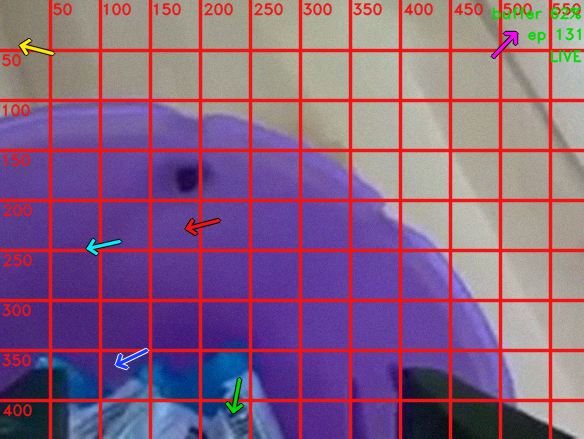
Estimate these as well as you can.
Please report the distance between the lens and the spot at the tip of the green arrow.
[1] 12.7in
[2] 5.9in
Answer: 1
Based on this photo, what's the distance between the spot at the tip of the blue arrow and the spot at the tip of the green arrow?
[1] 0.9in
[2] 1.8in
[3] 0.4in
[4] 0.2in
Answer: 2
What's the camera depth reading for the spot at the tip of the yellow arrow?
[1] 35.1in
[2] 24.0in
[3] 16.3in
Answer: 3
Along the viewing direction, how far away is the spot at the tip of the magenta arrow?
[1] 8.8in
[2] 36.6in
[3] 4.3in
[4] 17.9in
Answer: 4
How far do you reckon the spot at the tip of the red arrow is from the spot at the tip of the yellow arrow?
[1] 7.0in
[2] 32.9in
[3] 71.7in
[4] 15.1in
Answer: 1
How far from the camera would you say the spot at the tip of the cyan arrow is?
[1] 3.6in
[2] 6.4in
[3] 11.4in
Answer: 3
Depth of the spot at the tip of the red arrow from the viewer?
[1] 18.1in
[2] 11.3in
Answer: 2
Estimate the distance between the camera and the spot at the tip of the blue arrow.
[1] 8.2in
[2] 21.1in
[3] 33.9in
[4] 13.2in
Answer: 4
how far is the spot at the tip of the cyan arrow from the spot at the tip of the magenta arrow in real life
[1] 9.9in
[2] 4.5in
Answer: 1
